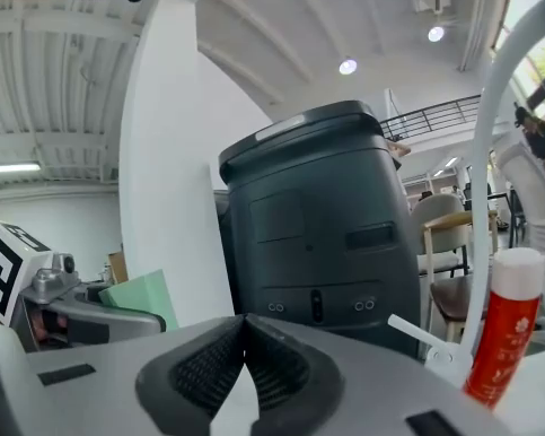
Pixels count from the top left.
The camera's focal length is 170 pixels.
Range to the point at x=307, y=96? 500.3 cm.
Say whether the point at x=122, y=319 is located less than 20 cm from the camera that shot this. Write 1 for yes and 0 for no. 1
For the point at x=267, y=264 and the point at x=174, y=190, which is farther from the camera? The point at x=267, y=264.
